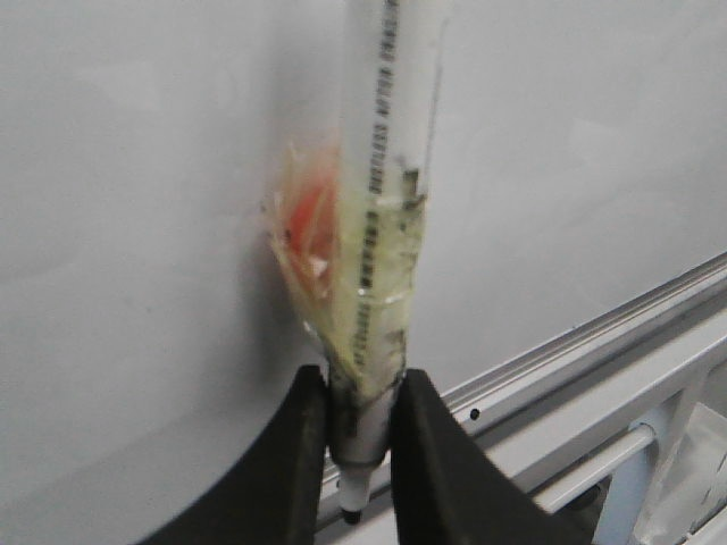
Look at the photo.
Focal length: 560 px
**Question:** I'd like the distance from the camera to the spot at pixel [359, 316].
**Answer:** 99 mm

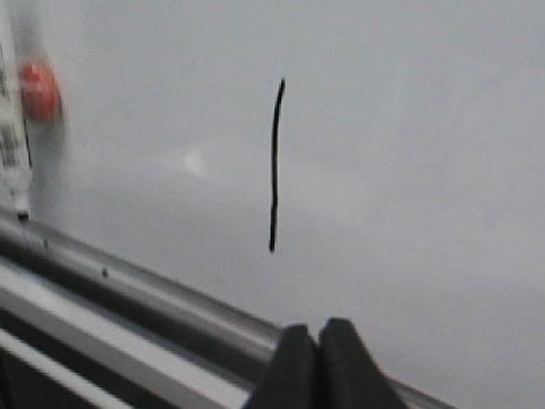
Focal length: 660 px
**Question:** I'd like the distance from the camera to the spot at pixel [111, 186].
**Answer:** 323 mm

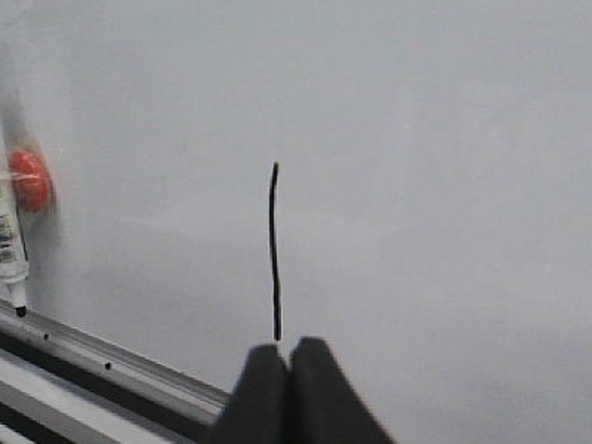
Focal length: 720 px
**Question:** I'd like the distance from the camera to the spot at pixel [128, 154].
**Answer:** 294 mm

